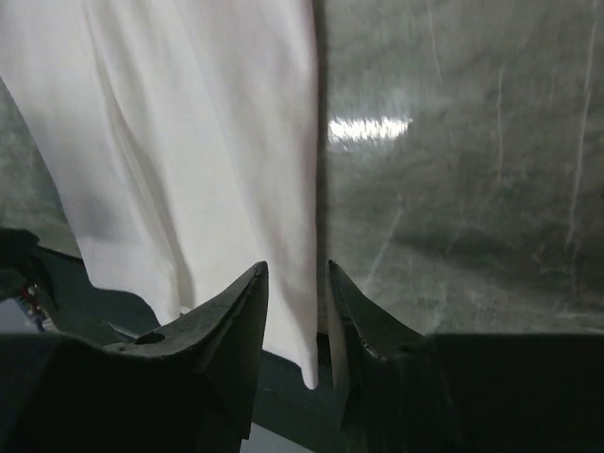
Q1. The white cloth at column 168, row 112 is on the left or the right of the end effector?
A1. Left

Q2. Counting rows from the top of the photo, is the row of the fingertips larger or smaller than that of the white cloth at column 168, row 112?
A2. Larger

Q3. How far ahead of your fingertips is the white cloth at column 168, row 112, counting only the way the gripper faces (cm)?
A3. 9.1 cm

